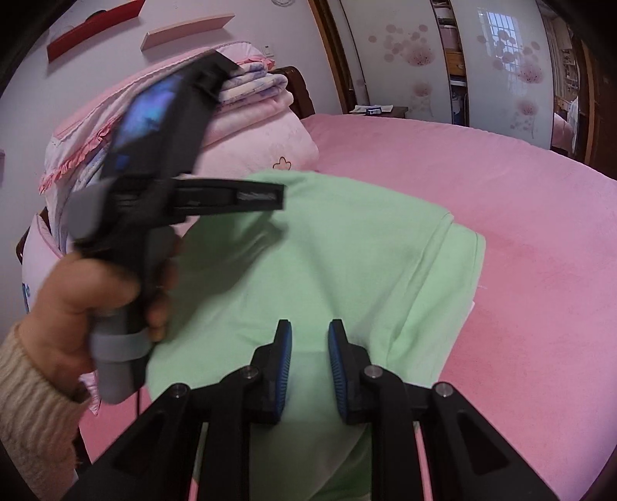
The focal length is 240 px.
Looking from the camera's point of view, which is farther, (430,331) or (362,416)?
(430,331)

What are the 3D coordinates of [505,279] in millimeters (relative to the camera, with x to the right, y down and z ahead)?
(322, 23, 290)

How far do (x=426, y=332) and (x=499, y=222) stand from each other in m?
0.45

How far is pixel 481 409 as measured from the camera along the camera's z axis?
188 millimetres

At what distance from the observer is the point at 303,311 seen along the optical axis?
0.14 m

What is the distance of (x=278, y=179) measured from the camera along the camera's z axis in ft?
0.73

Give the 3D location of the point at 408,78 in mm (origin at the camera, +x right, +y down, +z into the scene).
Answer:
(725, -1373, 1203)

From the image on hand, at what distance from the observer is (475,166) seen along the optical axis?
546mm

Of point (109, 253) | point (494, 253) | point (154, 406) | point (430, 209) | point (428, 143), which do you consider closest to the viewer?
point (154, 406)

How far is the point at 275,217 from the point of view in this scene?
19.0cm

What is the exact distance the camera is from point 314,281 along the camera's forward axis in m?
0.15

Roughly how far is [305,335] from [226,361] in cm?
4.9

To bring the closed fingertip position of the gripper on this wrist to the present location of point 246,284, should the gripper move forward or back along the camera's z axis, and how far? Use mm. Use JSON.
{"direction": "forward", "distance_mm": 31}

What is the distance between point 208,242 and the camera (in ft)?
0.61

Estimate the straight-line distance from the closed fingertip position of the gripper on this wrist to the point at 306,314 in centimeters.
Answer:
1.0

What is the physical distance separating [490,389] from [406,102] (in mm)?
1896

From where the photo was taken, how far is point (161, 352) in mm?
132

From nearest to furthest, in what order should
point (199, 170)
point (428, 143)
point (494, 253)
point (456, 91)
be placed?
point (494, 253)
point (199, 170)
point (428, 143)
point (456, 91)

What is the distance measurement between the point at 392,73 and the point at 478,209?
1572mm

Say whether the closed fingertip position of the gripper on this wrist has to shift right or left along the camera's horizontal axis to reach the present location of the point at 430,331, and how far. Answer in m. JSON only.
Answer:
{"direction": "right", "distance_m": 0.062}

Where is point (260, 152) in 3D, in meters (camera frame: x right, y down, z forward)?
(-0.120, -0.274, 0.517)

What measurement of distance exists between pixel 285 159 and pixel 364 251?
513 millimetres

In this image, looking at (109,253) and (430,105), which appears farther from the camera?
(430,105)

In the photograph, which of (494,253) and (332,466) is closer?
(332,466)

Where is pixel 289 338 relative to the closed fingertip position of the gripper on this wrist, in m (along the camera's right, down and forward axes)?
(-0.011, -0.003, -0.023)

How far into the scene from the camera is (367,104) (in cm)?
160.6

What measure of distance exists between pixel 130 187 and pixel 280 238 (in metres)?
0.12
